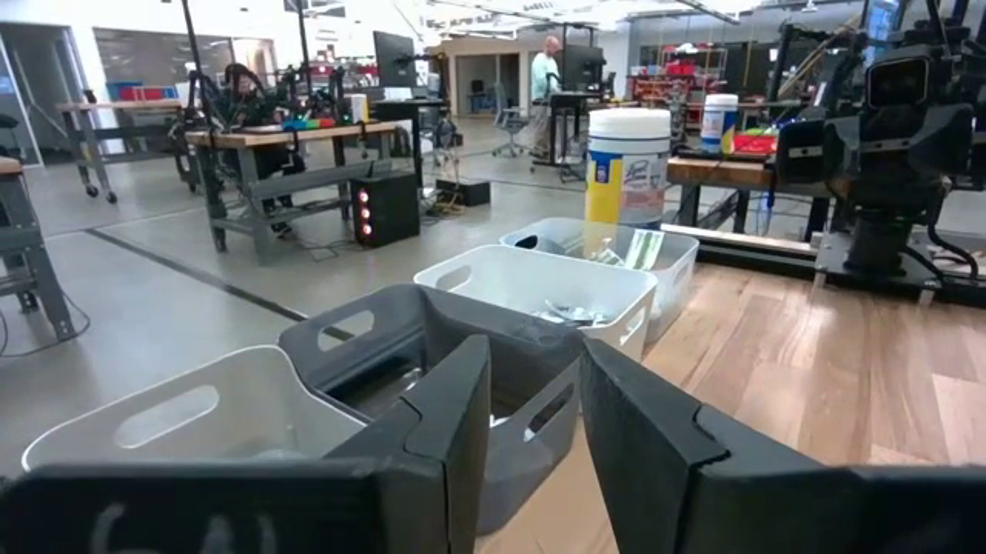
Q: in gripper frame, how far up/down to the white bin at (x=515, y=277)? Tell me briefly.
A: It's 12.8 centimetres down.
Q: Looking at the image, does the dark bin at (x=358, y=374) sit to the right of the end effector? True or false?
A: False.
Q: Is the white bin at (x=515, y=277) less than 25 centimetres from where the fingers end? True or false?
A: False.
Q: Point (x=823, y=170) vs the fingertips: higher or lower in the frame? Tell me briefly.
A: Point (x=823, y=170) is higher in the frame.
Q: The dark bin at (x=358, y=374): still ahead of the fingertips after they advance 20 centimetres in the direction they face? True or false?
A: True.
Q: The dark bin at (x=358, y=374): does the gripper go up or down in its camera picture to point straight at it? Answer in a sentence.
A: It has to go down to point at the dark bin at (x=358, y=374).
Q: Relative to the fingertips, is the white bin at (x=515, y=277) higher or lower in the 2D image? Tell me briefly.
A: The white bin at (x=515, y=277) is higher in the 2D image.
